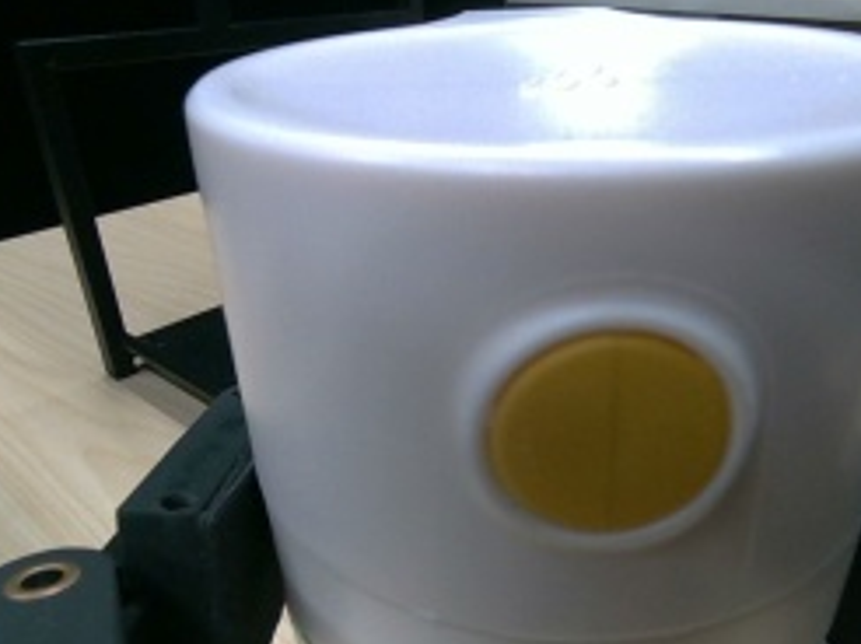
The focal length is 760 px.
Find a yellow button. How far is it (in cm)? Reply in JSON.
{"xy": [610, 414], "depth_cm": 5.0}
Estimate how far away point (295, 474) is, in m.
0.06
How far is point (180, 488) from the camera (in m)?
0.07
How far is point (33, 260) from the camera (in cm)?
45.8
